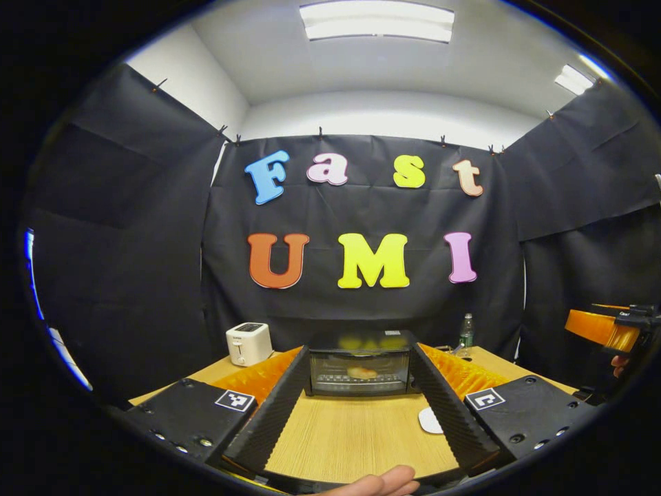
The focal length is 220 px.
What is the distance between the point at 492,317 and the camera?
84.0 centimetres

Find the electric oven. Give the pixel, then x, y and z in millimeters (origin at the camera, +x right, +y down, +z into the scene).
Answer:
(360, 370), at (64, 350, 469)

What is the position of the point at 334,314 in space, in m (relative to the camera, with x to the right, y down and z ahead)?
(0.014, 0.333, 0.933)

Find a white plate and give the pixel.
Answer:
(429, 420)

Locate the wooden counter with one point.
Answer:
[352,441]

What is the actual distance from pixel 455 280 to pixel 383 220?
19.00 inches

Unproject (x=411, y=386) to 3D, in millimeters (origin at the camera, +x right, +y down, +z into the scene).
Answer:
(196, 412, 438)

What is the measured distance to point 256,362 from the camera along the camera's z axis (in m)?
0.638

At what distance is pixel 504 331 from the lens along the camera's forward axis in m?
0.786

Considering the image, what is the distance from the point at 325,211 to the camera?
1053mm

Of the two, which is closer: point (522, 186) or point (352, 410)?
point (352, 410)

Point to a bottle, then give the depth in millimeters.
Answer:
[467,331], 657 millimeters

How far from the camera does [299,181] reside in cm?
109.9

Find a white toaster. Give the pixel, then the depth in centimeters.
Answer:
[248,343], 63.9 centimeters

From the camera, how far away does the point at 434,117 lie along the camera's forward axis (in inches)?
54.01

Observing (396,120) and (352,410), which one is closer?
(352,410)

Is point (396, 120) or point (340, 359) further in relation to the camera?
point (396, 120)

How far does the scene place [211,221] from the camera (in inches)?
40.58

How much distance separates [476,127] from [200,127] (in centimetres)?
209.7

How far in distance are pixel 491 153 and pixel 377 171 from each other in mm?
893

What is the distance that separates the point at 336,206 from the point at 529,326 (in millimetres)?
1269

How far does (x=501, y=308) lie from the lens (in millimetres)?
832
